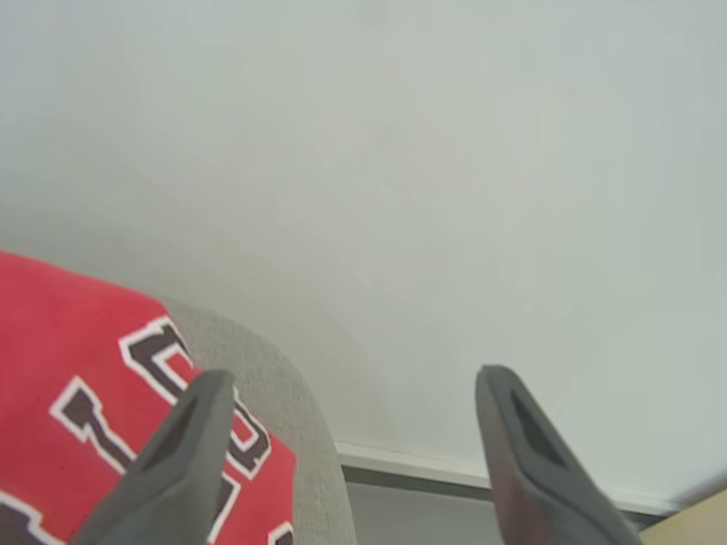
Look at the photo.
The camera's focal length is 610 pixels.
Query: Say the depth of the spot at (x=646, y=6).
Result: 36.8 centimeters
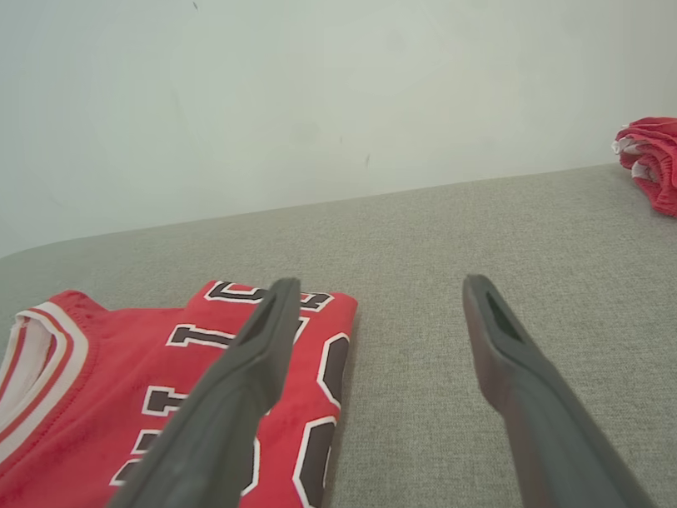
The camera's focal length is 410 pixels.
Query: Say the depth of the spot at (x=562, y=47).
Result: 51.6 centimeters
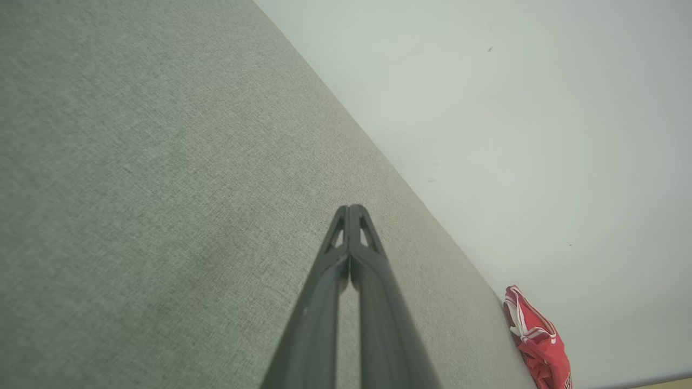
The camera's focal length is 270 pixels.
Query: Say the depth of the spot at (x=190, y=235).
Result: 14.9 centimeters
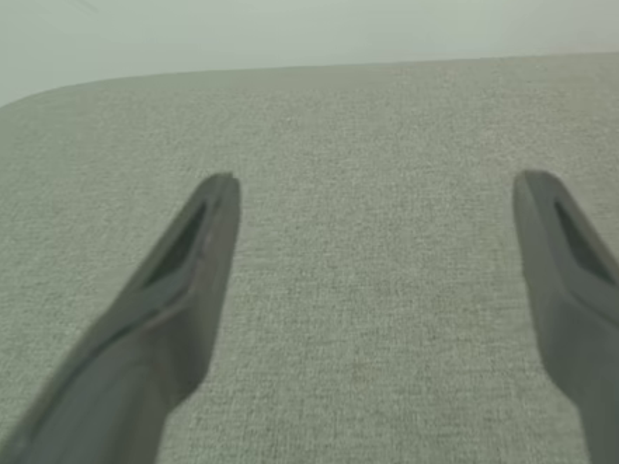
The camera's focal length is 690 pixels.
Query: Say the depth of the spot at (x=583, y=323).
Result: 8.1 centimeters
